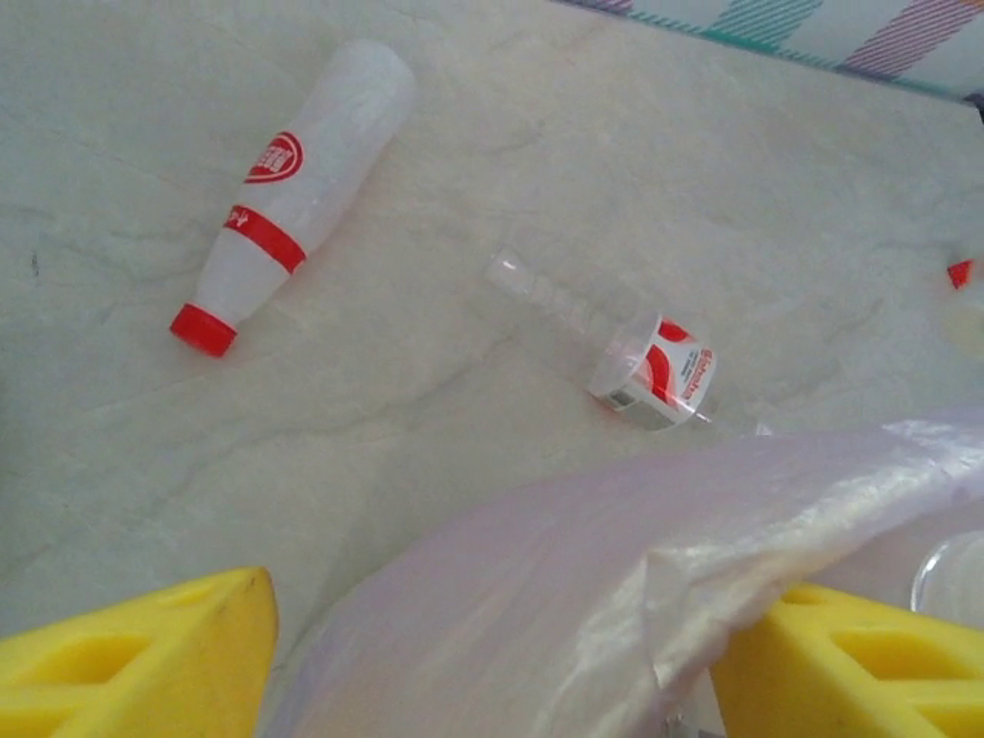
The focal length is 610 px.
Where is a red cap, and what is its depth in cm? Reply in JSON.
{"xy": [205, 329], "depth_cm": 31.1}
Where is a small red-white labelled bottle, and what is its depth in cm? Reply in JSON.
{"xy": [658, 366], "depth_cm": 36.4}
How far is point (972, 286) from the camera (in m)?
0.579
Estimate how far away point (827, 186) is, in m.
0.557
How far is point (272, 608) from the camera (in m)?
0.094
